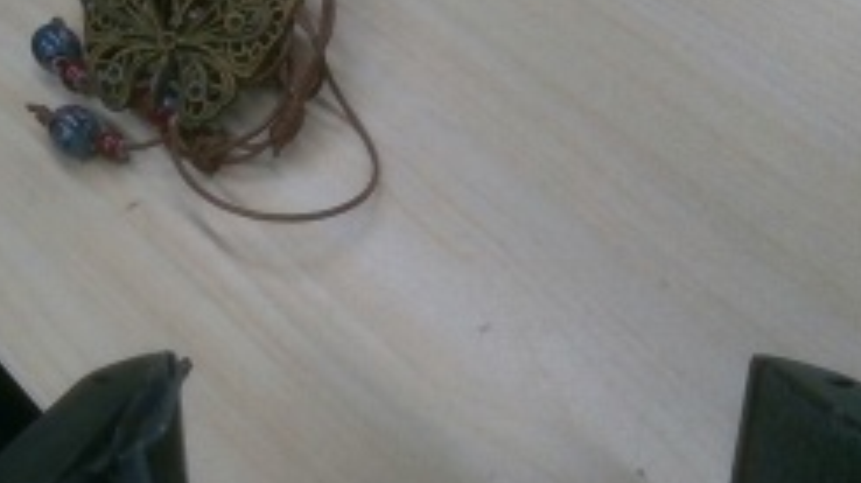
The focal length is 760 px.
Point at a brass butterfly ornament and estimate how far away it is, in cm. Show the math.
Pixel: (211, 8)
Opposite edges: (45, 65), (331, 75)
Size in pixels = √((331 - 45)² + (75 - 65)²) = 286 px
Actual size ≈ 5.9 cm
Depth = focal length · actual size / size in pixels = 760 · 5.9 / 286 = 15.7 cm
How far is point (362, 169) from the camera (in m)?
0.151
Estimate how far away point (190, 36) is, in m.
0.143
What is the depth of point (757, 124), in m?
0.148
